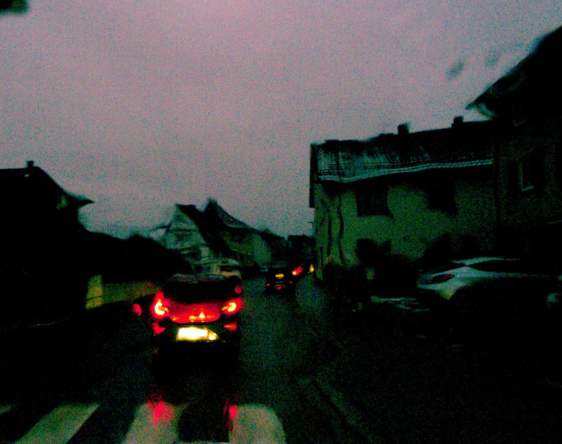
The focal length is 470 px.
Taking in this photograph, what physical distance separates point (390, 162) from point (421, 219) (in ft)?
11.4

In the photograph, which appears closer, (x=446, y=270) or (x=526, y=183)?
(x=446, y=270)

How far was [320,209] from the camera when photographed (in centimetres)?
2993

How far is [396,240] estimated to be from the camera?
26028mm

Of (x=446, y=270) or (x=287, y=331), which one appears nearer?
(x=287, y=331)

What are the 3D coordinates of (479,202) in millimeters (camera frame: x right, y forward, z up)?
(9470, 25864, 847)

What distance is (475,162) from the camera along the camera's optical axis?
25970mm

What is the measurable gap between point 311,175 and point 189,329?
1021 inches

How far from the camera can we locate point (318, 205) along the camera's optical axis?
31.3 m

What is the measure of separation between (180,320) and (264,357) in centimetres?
158

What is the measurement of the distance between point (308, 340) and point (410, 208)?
17.5 meters

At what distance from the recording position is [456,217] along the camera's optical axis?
25.9 meters

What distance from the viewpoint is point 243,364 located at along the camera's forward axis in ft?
24.3

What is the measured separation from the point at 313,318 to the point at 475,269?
4.22 metres

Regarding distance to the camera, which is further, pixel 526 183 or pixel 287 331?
pixel 526 183

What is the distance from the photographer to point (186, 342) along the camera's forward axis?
749 centimetres

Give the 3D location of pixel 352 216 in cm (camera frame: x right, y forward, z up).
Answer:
(359, 2636, 20)

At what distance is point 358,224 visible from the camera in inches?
1035

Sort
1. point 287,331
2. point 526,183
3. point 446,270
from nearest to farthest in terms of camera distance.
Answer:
point 287,331 < point 446,270 < point 526,183

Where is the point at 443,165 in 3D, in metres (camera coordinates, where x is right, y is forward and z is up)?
(7.82, 26.10, 2.68)

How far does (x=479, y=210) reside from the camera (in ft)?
84.7

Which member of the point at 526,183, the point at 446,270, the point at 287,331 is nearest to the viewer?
the point at 287,331

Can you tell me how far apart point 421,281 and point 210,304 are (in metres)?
7.30
